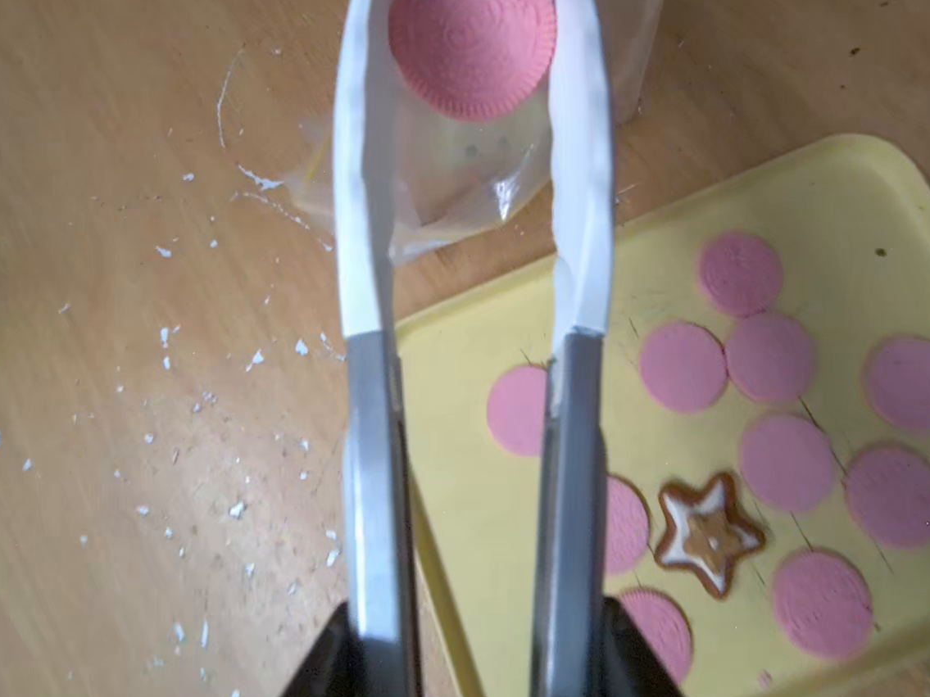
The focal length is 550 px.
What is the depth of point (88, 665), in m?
0.283
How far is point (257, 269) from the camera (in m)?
0.322
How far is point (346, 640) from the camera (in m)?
0.082
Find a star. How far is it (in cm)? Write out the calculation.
Location: (709, 536)
Edge pixels: (674, 568), (736, 487)
Apparent size = √((736 - 674)² + (568 - 487)²) = 102 px
True size ≈ 4.7 cm
Depth = focal length · true size / apparent size = 550 · 4.7 / 102 = 25.3 cm
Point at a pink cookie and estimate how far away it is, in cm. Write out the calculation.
Location: (681, 363)
Edge pixels: (639, 367), (726, 367)
Apparent size = 726 - 639 = 87 px
True size ≈ 4.3 cm
Depth = focal length · true size / apparent size = 550 · 4.3 / 87 = 27.2 cm
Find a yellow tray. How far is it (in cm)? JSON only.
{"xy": [883, 273], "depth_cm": 28.3}
